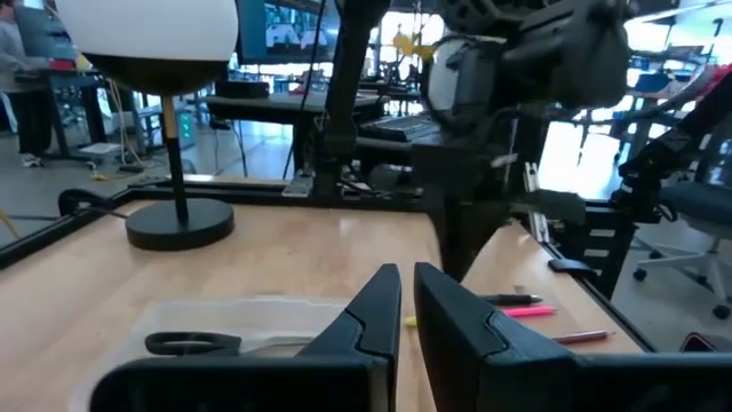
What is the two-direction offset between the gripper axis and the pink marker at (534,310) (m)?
Shift 0.180m right and 0.198m down.
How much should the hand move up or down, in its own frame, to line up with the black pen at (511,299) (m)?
Shift 0.195m down.
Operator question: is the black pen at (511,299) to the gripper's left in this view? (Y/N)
N
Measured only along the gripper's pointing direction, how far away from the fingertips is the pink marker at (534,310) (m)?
0.264m along the approach axis.
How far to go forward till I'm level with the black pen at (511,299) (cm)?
Estimated 28.3cm.
